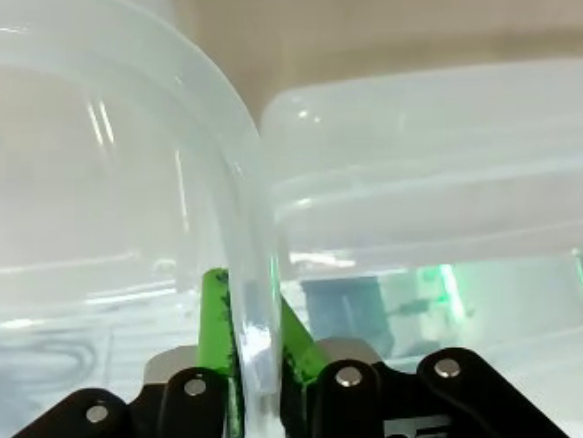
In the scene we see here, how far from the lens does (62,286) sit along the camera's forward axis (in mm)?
373

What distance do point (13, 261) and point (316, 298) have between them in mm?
203

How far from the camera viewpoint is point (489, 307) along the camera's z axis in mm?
466

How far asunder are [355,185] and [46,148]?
159 mm

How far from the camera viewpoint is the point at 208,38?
0.298 metres

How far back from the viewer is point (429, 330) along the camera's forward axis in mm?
462

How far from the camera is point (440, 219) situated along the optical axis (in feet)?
1.350

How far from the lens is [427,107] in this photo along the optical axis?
0.306 meters

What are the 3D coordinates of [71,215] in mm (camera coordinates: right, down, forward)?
(-120, -1, 339)

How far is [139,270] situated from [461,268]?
0.738 ft

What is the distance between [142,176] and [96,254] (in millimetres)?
65

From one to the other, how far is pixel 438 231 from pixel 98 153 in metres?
0.226

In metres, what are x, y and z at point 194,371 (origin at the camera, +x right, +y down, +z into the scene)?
(-0.017, 0.028, 0.113)

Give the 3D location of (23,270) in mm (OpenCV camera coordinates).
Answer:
(-158, 33, 360)

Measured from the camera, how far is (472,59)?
325 mm

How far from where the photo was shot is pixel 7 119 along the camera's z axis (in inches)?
11.30

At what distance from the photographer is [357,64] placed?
1.047 feet

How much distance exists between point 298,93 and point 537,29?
0.133 meters
